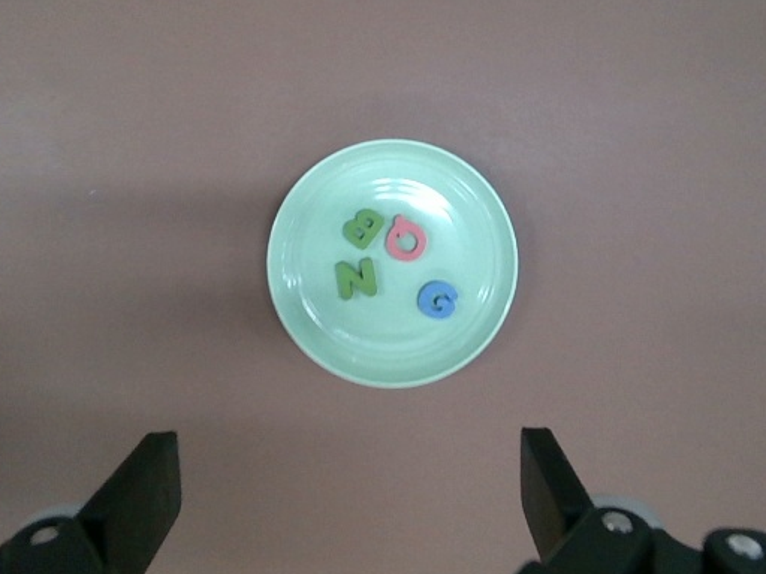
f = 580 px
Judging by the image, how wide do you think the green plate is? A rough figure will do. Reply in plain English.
Roughly 8 in.
